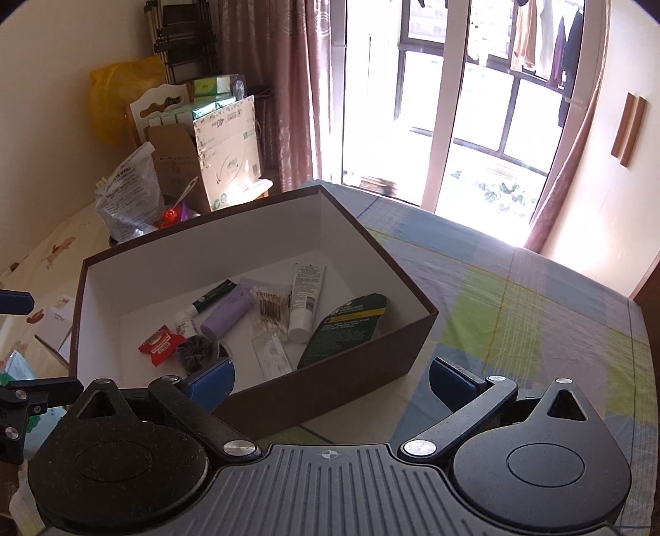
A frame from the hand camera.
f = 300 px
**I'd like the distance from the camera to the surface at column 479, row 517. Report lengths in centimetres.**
roughly 3.7 cm

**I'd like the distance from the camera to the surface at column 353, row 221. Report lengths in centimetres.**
roughly 35.8 cm

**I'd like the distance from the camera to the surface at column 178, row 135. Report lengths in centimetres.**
roughly 87.8 cm

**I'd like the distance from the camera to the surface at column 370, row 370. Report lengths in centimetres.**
roughly 28.1 cm

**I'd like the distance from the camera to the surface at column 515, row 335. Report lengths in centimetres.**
roughly 37.9 cm

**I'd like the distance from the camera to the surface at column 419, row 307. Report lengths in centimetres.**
roughly 28.5 cm

